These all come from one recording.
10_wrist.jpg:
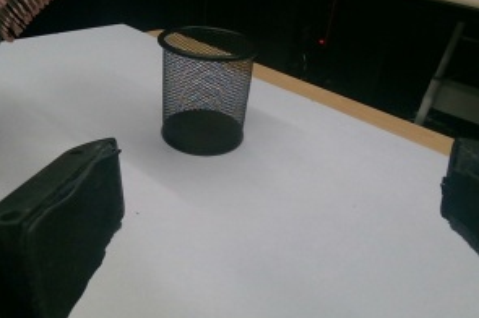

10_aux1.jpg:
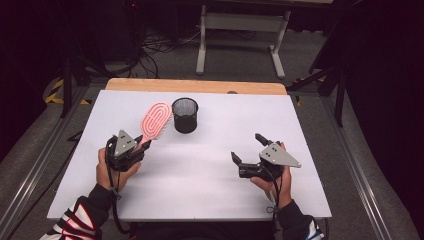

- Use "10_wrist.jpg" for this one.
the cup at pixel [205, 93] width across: 3.1 inches
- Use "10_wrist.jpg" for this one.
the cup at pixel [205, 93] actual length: 5.0 inches
